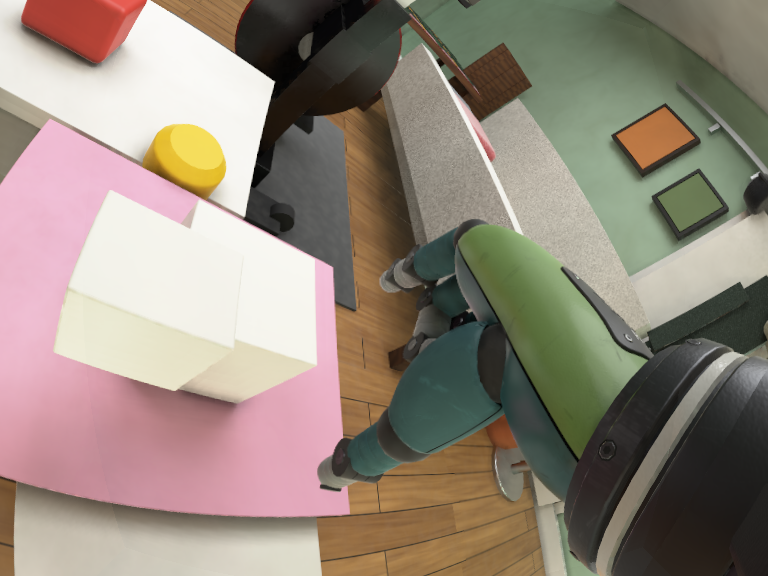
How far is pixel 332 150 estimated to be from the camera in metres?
1.94

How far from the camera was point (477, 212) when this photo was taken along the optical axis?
4.732 feet

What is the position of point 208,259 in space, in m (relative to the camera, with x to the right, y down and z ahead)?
(-0.107, -0.017, 0.217)

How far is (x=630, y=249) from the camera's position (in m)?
2.12

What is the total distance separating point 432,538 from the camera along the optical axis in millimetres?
1202

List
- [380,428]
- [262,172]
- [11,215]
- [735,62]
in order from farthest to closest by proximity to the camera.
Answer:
[735,62] → [262,172] → [11,215] → [380,428]

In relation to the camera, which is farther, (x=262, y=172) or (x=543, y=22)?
(x=543, y=22)

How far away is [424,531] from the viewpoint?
1.19 m

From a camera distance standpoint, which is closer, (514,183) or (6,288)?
(6,288)

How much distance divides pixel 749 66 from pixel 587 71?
156.0 cm

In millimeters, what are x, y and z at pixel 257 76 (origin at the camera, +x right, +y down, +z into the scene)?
(-346, -579, 901)

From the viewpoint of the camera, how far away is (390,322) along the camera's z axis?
5.412ft

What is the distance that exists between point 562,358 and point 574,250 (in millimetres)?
2184

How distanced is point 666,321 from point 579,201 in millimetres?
876

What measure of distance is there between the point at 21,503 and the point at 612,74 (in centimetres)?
393.6

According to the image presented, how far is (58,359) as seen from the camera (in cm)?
28.6

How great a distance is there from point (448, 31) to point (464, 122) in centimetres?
416.5

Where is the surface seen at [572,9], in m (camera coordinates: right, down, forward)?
(2.111, -3.119, 3.135)

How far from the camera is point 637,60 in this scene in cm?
242.7

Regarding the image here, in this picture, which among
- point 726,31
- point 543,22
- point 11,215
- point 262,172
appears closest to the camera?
point 11,215

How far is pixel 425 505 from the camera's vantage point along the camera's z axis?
126.6 centimetres

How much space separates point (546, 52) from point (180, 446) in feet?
14.12

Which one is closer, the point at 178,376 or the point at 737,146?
the point at 178,376
